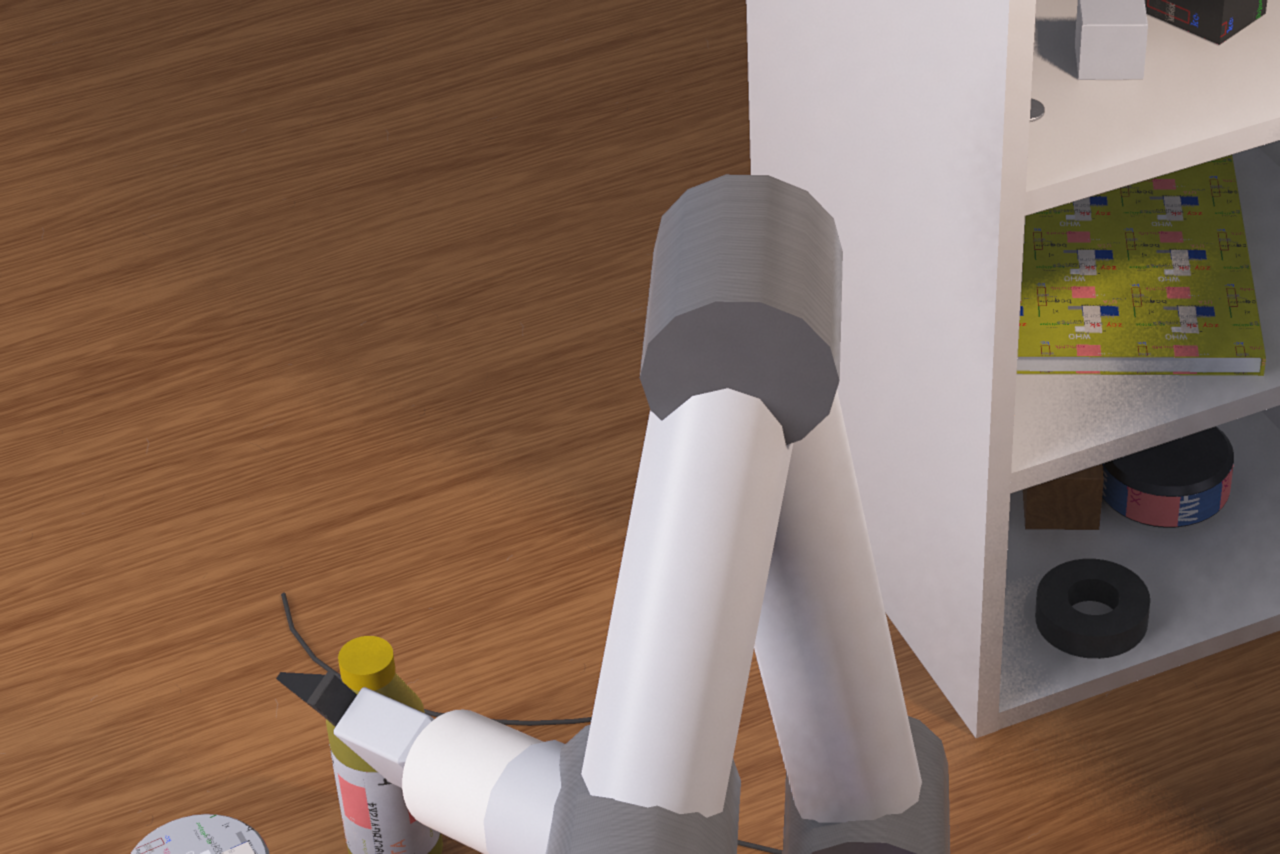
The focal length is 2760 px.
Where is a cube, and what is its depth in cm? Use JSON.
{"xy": [1111, 39], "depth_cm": 145.7}
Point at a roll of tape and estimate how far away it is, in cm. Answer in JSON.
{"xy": [1088, 628], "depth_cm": 166.6}
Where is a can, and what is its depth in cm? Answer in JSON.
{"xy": [1172, 480], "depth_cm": 174.1}
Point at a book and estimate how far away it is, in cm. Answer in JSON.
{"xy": [1142, 281], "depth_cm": 162.4}
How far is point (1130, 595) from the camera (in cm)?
168.6
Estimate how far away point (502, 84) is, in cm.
221.7
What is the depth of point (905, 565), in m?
1.675
